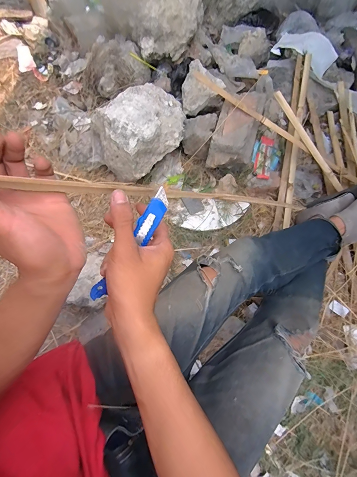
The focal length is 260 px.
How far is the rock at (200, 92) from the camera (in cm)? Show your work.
Endpoints: (196, 59), (196, 115)
Actual size ≈ 22.0 cm
Apparent size = 115 - 59 = 56 px
Distance from the camera = focal length × actual size / apparent size = 260 × 22.0 / 56 = 102.1 cm
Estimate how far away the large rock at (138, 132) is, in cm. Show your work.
Endpoints: (103, 156), (180, 103)
Actual size ≈ 32.6 cm
Apparent size = √((180 - 103)² + (156 - 103)²) = 93 px
Distance from the camera = focal length × actual size / apparent size = 260 × 32.6 / 93 = 91.1 cm
